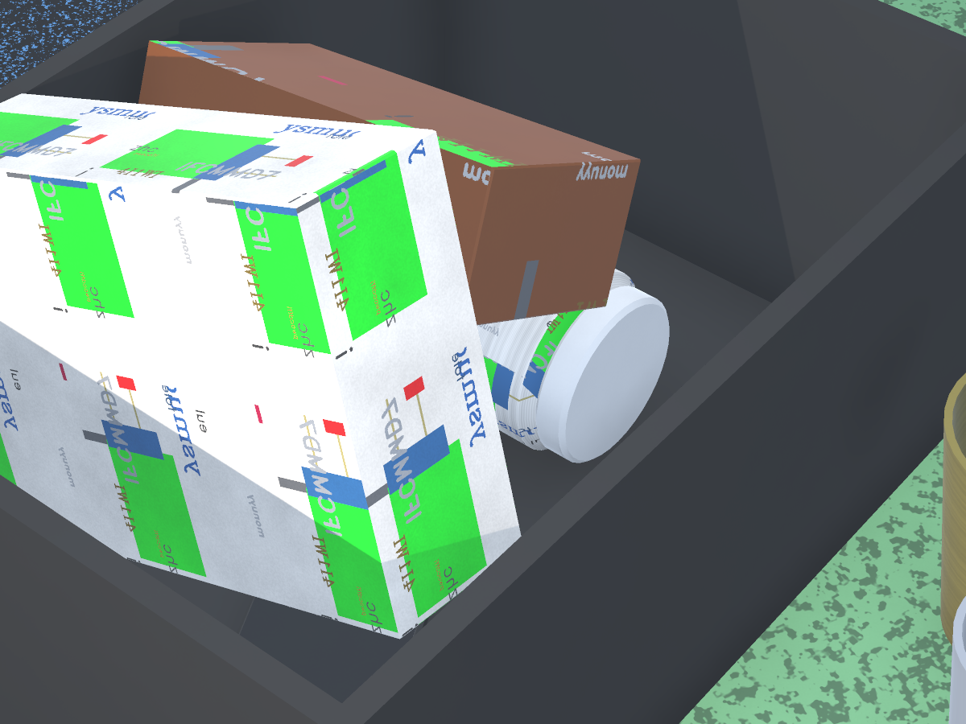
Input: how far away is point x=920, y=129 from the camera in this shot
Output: Around 88.0 centimetres.
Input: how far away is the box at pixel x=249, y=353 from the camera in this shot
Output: Around 69.6 centimetres.
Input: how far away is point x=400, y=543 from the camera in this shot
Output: Around 70.4 centimetres.
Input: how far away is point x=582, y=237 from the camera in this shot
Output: Around 81.8 centimetres.
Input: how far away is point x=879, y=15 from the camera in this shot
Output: Around 86.3 centimetres.
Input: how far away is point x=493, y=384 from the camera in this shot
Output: Around 88.3 centimetres.
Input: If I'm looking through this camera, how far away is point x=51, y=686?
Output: About 72.6 centimetres.
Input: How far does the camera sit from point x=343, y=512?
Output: The camera is 70.0 centimetres from point x=343, y=512.
